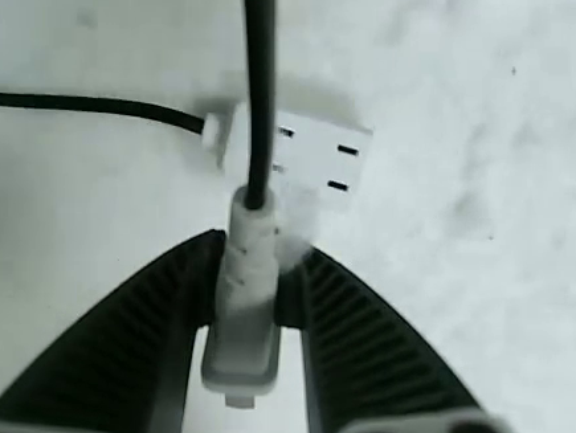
Seen from the camera, of the socket block @ (301, 148) and the white plug @ (244, 317) the further one is the socket block.
For the point at (315, 62) versus the point at (220, 264), the deeper object is the point at (315, 62).
The distance from the camera to the point at (343, 143) is 200 millimeters.
The point at (240, 376) sits 119 millimeters from the camera.
The point at (217, 311) has a depth from the camera of 121 millimeters.
From the viewpoint of this photo, the point at (293, 344) is 218 millimeters away.
The image puts the point at (322, 73) at a depth of 209 millimeters.
